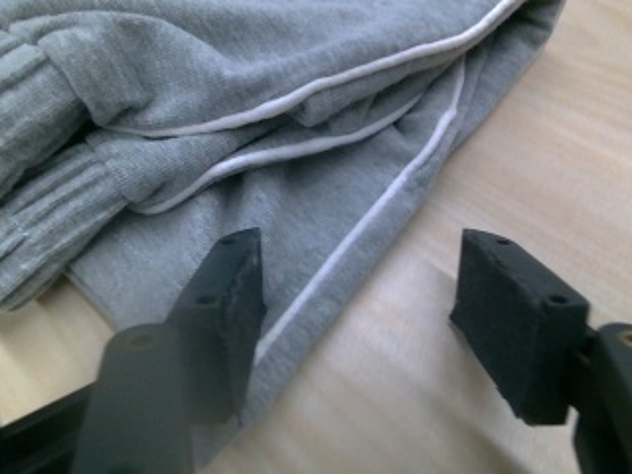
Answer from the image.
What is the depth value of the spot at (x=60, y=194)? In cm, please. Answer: Approximately 10.3 centimetres.
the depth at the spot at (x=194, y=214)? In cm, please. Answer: That's 11.4 centimetres.
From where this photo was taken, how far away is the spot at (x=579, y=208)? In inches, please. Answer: Roughly 4.8 inches from the viewpoint.
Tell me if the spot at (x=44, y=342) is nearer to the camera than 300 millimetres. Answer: Yes.
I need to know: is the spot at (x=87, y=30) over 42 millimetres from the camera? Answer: Yes.
